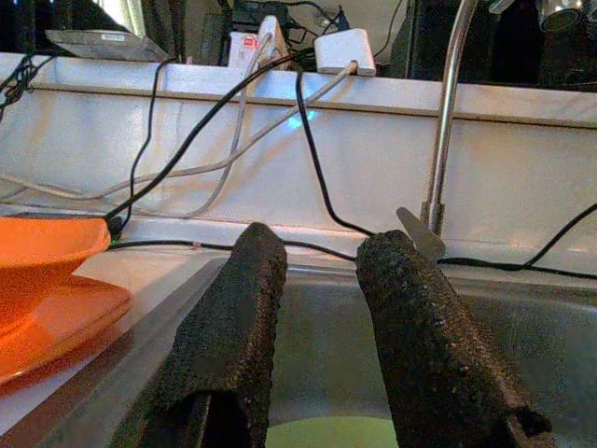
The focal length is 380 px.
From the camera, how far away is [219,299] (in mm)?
70

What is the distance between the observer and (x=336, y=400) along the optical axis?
0.42 m

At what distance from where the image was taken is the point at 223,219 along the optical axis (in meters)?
0.51

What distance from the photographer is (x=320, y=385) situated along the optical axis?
0.42 m

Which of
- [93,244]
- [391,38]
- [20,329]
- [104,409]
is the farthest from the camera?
[391,38]

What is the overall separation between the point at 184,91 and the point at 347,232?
11.11 inches

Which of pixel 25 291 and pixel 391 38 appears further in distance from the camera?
pixel 391 38

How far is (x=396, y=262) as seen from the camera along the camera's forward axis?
85 millimetres

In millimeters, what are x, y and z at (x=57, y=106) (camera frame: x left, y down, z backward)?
(326, -152, -504)

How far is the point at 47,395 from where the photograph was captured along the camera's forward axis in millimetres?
181

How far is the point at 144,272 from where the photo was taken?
396 mm

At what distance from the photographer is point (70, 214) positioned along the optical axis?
19.61 inches

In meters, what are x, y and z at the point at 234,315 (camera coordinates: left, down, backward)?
(0.011, 0.017, -0.066)

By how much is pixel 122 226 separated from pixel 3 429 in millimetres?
355

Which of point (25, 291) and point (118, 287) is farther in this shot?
point (118, 287)

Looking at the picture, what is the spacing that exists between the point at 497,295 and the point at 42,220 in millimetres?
454

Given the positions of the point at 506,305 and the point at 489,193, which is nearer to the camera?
the point at 506,305

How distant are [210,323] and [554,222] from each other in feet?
1.85

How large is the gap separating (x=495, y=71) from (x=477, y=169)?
0.16 meters

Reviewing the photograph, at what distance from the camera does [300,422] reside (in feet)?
1.31

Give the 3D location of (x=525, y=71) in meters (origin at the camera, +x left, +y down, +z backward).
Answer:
(-0.315, -0.202, -0.507)

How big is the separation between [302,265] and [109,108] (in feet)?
1.10

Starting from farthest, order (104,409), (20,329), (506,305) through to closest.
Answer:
(506,305)
(20,329)
(104,409)
